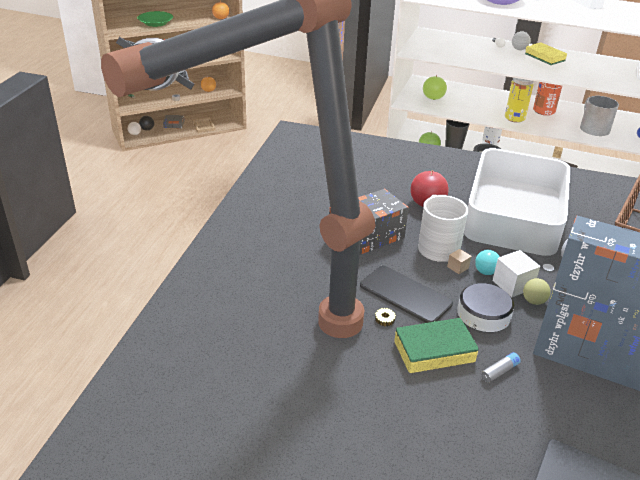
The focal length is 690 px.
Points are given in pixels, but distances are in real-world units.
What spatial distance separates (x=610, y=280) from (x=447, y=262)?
13.39 inches

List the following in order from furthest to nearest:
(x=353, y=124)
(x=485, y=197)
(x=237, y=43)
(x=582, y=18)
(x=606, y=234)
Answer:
1. (x=353, y=124)
2. (x=582, y=18)
3. (x=485, y=197)
4. (x=606, y=234)
5. (x=237, y=43)

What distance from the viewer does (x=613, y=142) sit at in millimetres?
2070

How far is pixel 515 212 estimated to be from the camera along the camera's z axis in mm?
1348

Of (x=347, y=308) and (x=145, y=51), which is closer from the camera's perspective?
(x=145, y=51)

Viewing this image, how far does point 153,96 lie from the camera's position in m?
2.989

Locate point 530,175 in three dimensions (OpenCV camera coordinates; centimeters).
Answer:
(43.3, -13.3, 142.2)

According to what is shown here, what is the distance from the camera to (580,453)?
0.890 meters

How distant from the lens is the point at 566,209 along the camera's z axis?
1245mm

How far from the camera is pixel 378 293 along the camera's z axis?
3.722ft

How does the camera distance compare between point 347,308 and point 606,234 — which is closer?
point 606,234

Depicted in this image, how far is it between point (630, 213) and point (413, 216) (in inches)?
16.87

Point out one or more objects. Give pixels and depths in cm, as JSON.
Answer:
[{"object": "block", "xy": [515, 272], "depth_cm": 112.5}, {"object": "ball", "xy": [536, 291], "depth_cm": 111.1}]

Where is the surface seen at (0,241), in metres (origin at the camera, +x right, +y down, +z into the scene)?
(-1.005, 0.005, 2.176)

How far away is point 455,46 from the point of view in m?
2.192

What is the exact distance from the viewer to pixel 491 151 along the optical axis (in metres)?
1.415

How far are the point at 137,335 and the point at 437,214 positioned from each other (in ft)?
1.840

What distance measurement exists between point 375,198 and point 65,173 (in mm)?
1579
